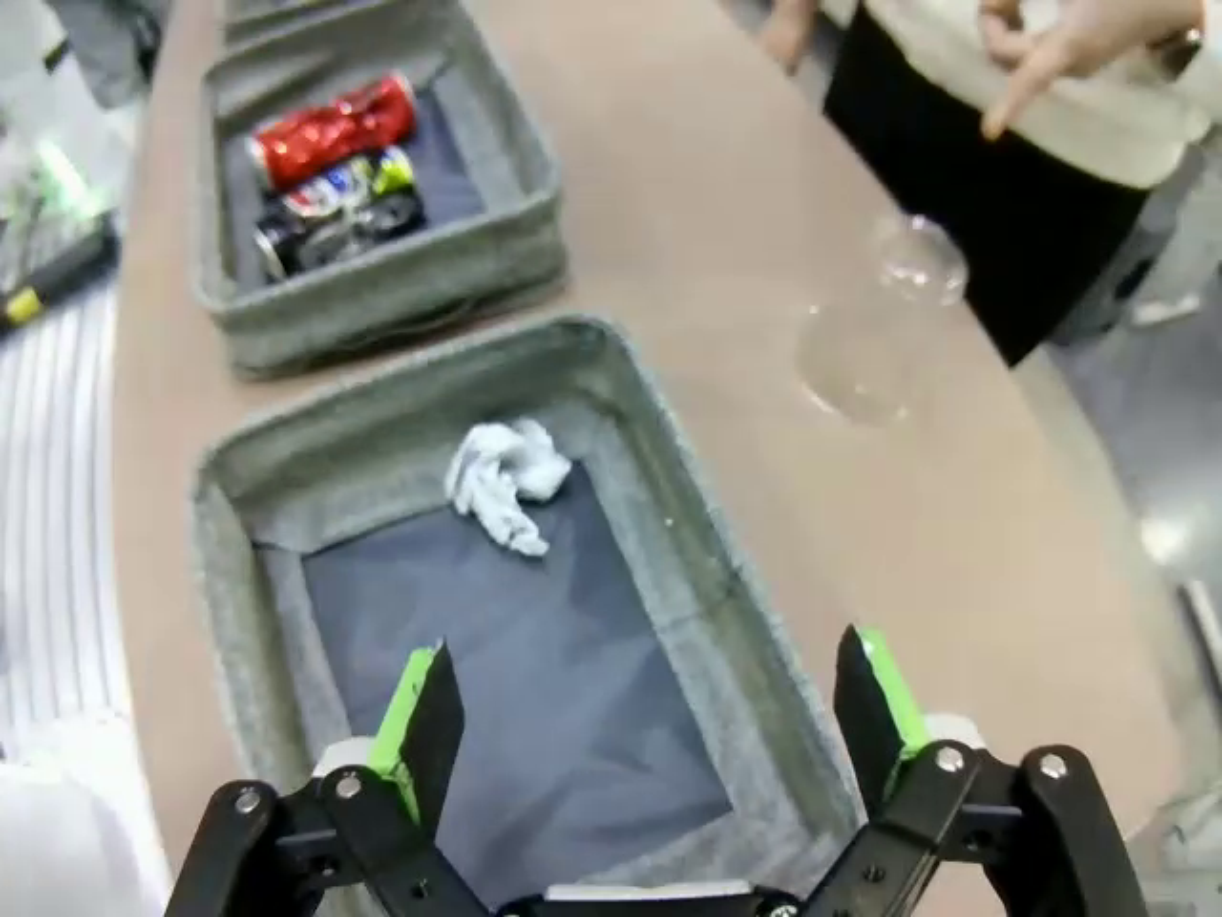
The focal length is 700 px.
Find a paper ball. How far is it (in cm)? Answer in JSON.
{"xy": [506, 484], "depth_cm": 34.0}
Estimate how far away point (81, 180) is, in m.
0.630
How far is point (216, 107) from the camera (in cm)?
43.9
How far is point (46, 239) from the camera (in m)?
0.610
